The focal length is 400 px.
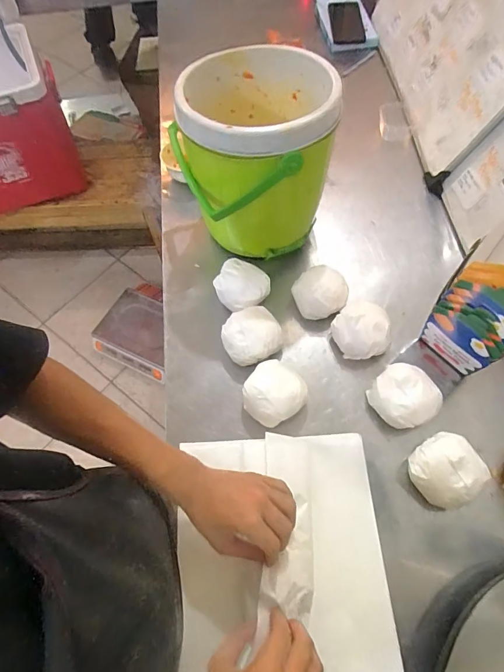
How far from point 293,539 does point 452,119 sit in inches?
30.90

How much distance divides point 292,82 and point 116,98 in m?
1.538

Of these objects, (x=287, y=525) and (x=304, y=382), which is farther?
(x=304, y=382)

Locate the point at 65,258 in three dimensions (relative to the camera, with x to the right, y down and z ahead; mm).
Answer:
(-777, -322, 1673)

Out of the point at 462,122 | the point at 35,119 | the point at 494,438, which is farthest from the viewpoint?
the point at 35,119

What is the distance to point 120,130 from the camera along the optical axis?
1.766m

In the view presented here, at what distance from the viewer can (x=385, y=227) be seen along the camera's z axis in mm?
825

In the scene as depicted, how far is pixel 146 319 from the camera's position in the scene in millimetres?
1501

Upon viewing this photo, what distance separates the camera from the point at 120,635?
0.968 feet

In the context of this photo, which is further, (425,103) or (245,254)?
(425,103)

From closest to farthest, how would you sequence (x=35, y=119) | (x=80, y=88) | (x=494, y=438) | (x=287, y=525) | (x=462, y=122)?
(x=287, y=525) → (x=494, y=438) → (x=462, y=122) → (x=35, y=119) → (x=80, y=88)

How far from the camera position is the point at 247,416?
1.858ft

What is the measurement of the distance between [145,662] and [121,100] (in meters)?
1.983

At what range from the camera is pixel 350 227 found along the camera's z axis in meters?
0.784

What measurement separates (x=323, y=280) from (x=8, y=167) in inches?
34.97

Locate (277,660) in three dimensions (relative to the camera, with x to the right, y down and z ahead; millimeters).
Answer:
(24, 297, 367)

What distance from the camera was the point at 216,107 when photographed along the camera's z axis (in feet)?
2.079

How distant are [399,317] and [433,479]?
272 mm

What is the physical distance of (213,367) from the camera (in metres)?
0.605

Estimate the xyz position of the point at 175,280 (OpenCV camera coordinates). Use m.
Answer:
(-0.131, -0.095, 0.687)

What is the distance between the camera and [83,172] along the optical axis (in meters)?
1.300

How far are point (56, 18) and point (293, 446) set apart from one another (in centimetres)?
237.0

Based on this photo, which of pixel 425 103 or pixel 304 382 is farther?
pixel 425 103
